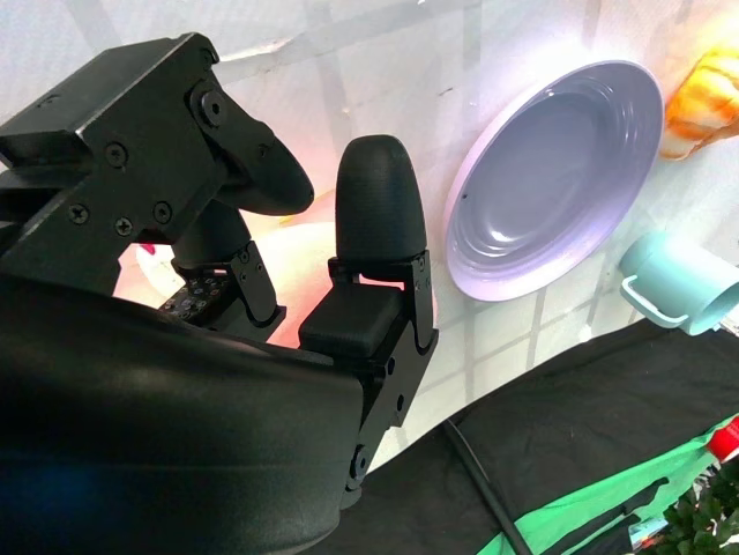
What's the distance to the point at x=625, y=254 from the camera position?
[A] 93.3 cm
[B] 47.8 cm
B

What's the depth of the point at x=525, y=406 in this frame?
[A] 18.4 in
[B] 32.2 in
B

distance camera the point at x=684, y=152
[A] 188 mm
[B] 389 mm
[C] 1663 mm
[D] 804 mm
B

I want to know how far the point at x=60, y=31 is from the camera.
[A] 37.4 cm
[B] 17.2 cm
B

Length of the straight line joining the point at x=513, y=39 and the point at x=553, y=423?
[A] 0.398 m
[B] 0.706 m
B

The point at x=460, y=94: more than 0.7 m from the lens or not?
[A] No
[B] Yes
A

